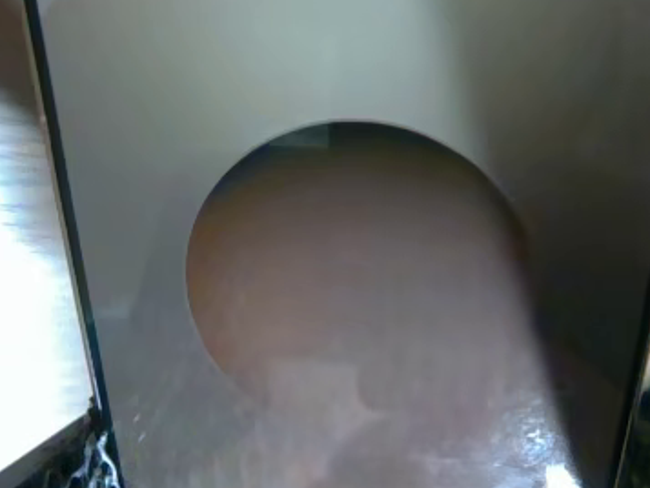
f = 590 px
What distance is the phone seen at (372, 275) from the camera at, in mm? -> about 83 mm
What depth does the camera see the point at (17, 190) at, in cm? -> about 12.7 cm
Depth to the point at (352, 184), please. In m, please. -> about 0.079 m
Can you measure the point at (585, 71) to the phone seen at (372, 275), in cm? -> about 3.8 cm
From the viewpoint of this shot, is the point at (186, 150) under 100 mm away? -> yep
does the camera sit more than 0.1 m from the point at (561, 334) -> nope
